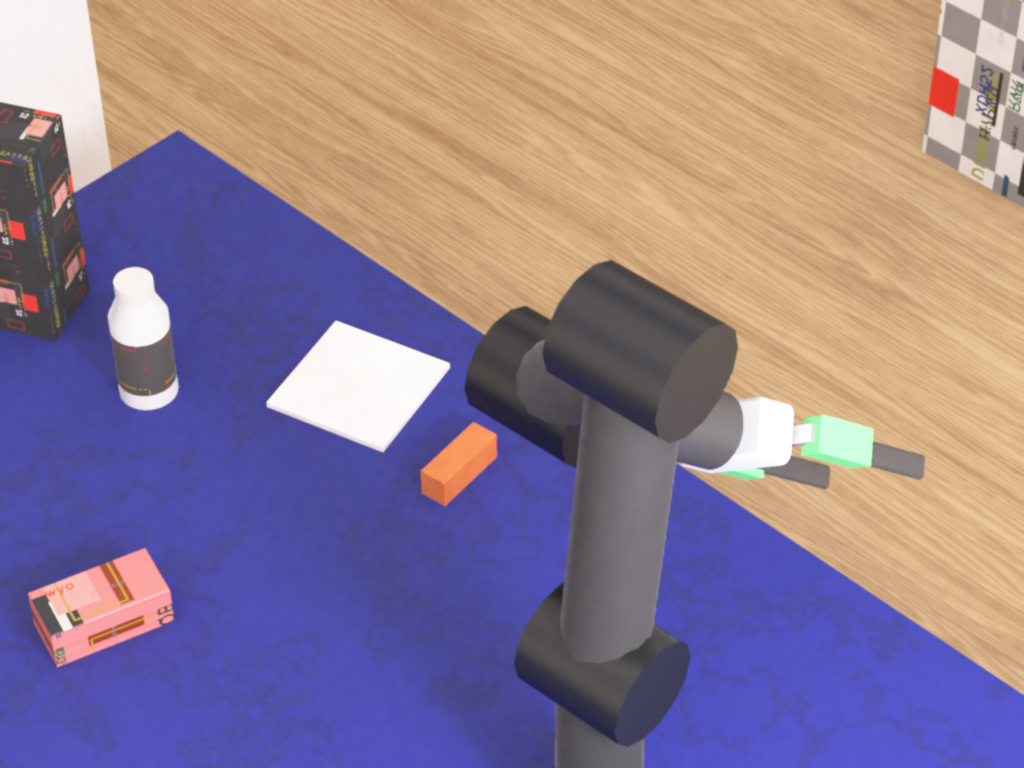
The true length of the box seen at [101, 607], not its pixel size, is 0.10 m.
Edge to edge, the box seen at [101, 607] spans 0.06 m.
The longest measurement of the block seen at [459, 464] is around 0.07 m.
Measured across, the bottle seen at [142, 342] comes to 0.05 m.
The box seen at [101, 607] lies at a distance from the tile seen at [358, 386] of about 0.31 m.
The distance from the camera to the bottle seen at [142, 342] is 2.01 m.
